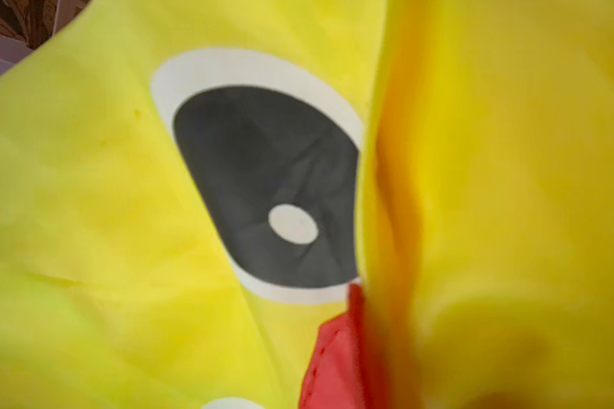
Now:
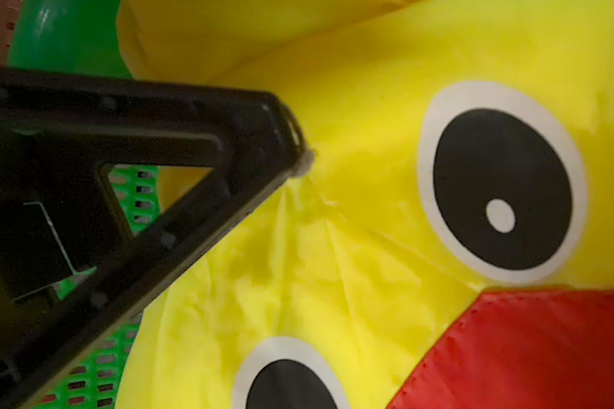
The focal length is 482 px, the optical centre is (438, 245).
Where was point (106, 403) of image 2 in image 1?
hidden
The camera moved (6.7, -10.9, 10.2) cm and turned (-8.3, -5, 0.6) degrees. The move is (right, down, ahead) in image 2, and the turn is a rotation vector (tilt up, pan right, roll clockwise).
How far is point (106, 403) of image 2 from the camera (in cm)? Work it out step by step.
Same point in image 1: hidden, so can't triangulate
Estimated depth ≈ 25.5 cm
